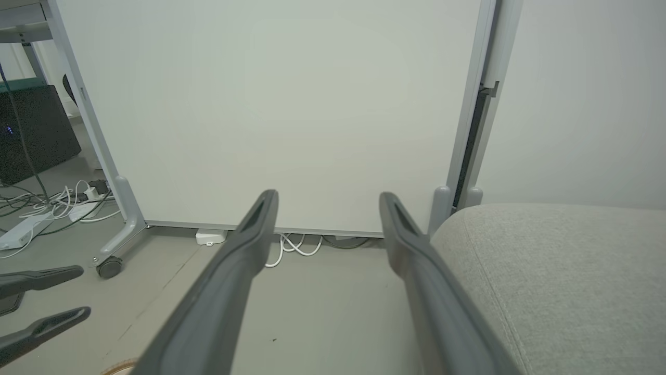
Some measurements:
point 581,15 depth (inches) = 17.7
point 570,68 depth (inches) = 19.5
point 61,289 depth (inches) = 26.8
